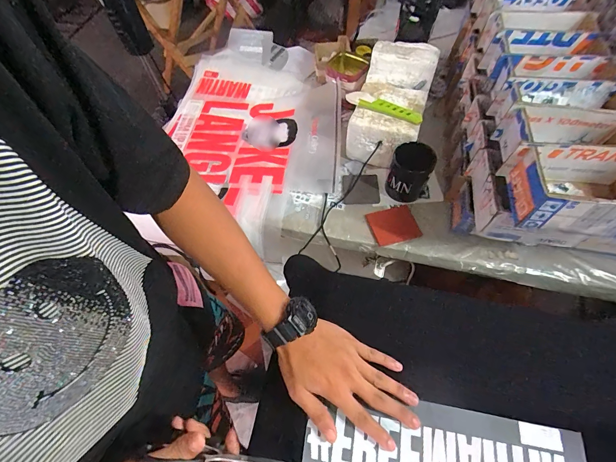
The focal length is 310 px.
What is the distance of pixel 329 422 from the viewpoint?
34.0cm

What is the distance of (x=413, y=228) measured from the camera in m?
0.613

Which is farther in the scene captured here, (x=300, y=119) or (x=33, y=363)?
(x=300, y=119)

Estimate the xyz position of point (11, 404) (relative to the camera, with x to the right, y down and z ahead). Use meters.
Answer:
(-0.204, 0.119, 0.213)

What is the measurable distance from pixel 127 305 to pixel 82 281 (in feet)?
0.179

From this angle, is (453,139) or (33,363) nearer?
(33,363)

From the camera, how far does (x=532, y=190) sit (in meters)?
0.405

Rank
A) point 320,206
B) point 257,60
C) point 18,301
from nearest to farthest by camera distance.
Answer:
point 18,301, point 320,206, point 257,60

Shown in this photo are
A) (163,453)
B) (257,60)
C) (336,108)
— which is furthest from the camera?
(257,60)

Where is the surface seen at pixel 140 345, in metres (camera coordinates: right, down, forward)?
(-0.171, 0.117, 0.317)

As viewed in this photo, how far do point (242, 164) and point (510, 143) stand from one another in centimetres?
52.1

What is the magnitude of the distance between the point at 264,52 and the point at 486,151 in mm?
690

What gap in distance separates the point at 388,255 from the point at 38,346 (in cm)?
53.3

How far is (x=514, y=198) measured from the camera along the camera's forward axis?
1.487 ft

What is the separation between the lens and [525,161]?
17.39 inches

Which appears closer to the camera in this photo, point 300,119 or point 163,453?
point 163,453

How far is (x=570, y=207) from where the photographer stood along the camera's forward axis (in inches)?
15.20

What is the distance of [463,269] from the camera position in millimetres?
594

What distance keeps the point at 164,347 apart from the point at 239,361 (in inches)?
32.30

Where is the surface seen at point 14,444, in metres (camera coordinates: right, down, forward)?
(-0.204, 0.148, 0.216)

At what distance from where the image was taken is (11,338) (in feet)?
0.675

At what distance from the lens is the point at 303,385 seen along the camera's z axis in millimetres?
351

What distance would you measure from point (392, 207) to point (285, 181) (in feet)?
0.772
